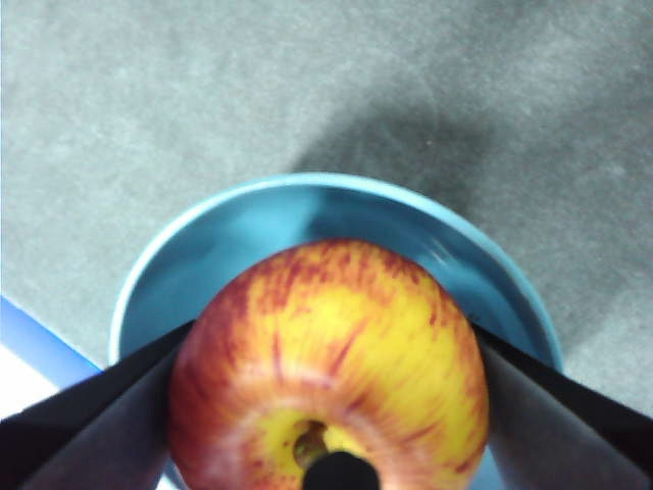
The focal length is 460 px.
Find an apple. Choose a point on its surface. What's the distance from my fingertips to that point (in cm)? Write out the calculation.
Where the fingertips would meet: pixel (334, 332), depth ≈ 13.4 cm
Apple: pixel (334, 347), depth ≈ 8.3 cm
Forward = object depth - fingertip depth = 8.3 - 13.4 = -5.1 cm
Right of the fingertips ≈ 0.0 cm
Down from the fingertips ≈ -0.7 cm
Straight-line distance = sqrt(forward^2 + right^2 + down^2) = sqrt((-5.1)^2 + 0.0^2 + (-0.7)^2) = 5.1 cm
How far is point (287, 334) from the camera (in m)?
0.08
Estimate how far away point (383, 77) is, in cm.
14.8
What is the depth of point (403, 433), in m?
0.08
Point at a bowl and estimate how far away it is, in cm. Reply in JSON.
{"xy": [263, 216], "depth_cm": 15.0}
